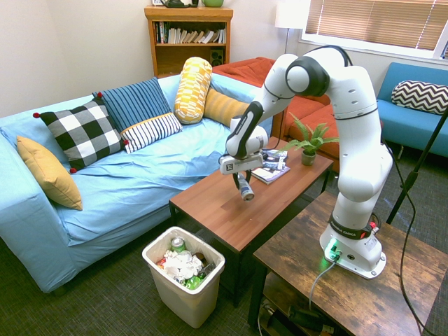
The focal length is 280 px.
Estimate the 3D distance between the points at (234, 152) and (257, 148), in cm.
9.6
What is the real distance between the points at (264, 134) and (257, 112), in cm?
17.5
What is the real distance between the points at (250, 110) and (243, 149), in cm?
14.5
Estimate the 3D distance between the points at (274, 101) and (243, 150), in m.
0.21
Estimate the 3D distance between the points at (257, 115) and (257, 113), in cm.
1.0
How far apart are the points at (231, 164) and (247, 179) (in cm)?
12.2
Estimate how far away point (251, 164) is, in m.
1.23
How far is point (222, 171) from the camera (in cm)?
119.3
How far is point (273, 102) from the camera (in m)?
0.89
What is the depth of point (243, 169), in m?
1.23
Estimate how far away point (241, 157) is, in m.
1.02
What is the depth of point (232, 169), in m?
1.21
